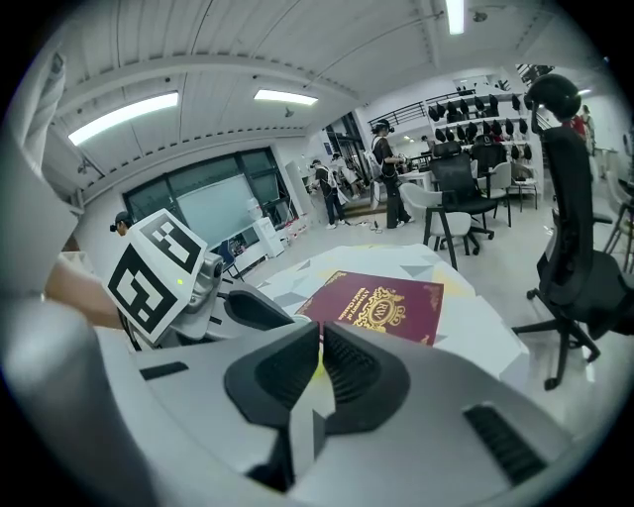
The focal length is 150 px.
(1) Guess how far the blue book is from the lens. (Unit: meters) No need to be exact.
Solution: I can't tell, because I don't see any blue book.
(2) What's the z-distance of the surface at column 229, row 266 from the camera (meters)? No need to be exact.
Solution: 2.3 meters
